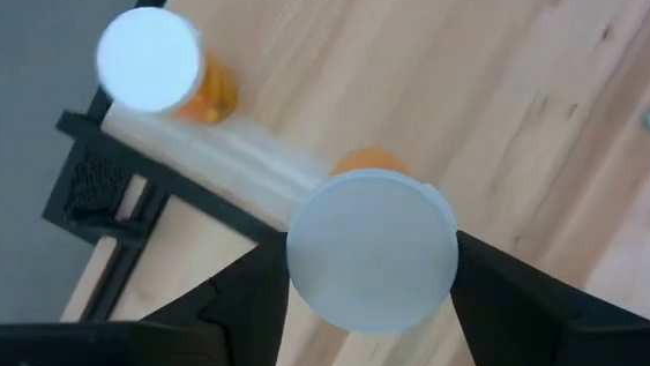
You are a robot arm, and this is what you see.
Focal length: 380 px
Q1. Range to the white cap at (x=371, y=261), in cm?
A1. 9.1

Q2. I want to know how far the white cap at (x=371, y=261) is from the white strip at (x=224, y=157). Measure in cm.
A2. 15.6

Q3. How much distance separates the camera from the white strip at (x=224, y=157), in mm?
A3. 225

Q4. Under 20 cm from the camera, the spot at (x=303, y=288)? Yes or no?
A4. Yes.

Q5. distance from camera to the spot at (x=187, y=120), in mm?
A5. 225

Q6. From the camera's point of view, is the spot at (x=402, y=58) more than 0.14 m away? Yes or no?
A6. Yes.

